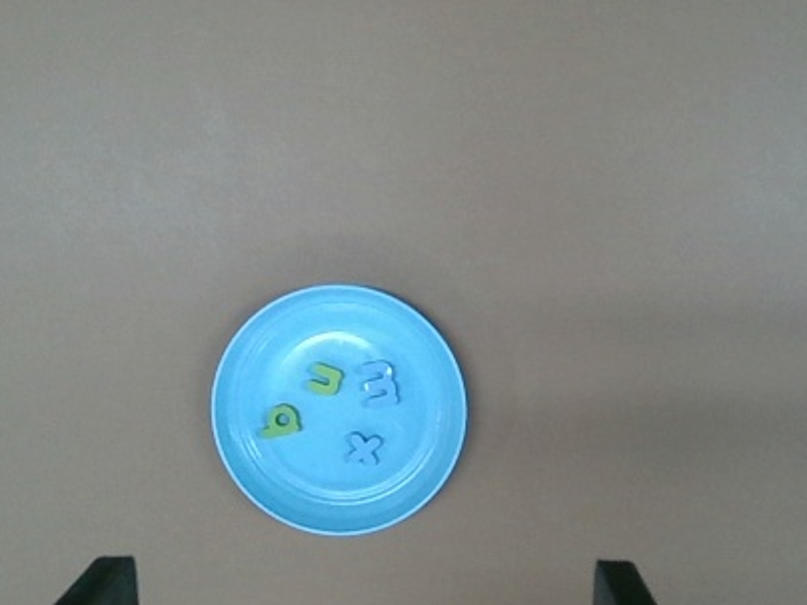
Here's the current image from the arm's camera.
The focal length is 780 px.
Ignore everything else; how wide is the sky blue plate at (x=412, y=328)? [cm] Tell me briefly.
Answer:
The physical width of the sky blue plate at (x=412, y=328) comes out to 20.1 centimetres.
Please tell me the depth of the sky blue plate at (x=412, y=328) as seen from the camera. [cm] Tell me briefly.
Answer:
Along the camera's viewing axis, the sky blue plate at (x=412, y=328) is 61.0 centimetres out.
